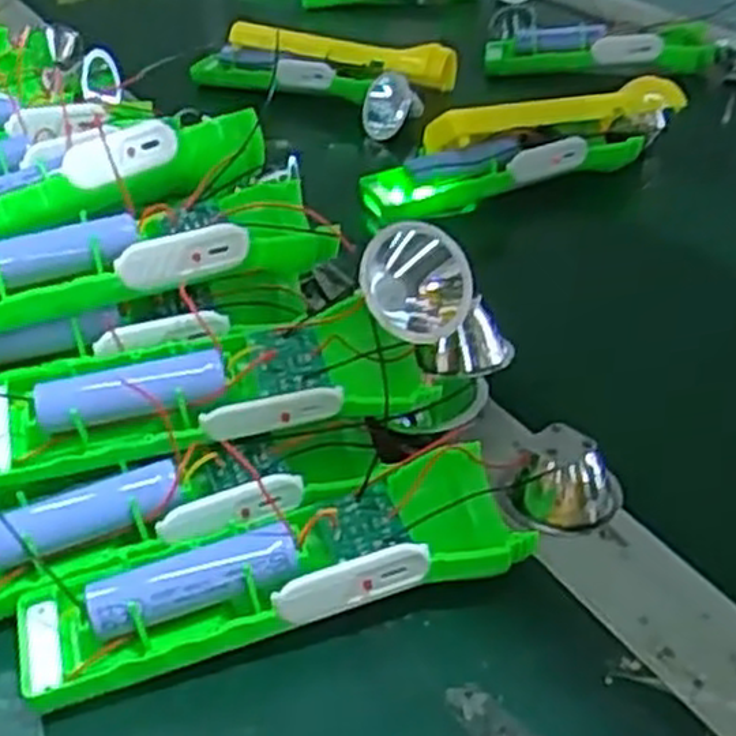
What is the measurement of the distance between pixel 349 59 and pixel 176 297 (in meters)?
0.40

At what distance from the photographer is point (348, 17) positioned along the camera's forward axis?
99.9 cm

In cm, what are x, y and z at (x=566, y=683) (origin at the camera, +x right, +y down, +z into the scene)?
(6.1, 9.7, 31.8)

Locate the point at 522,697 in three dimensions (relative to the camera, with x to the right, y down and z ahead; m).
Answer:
(0.047, 0.100, 0.315)

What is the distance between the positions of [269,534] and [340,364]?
0.08 meters

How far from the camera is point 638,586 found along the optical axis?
345 mm

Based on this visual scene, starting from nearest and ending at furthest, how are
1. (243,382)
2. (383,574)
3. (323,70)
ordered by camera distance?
1. (383,574)
2. (243,382)
3. (323,70)

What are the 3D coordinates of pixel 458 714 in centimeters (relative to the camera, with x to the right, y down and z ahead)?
(2.7, 10.4, 31.2)

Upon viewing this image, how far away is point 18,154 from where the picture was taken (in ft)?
1.50

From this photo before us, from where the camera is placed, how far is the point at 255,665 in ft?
1.09

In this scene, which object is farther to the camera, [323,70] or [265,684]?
[323,70]

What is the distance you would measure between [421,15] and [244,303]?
0.68 metres

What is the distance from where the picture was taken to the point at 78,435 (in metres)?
0.36

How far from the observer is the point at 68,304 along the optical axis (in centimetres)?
38.1

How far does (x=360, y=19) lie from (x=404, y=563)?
79.4 cm

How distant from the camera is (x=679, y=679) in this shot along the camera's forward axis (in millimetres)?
317

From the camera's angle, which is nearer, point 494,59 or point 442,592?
point 442,592

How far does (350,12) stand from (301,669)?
79.7cm

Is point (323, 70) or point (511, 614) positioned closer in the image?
point (511, 614)

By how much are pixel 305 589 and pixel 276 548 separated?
2.0 cm

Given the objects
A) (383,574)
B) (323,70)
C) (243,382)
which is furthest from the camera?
(323,70)

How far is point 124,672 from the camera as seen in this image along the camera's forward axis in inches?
12.37

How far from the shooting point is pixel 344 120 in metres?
0.75
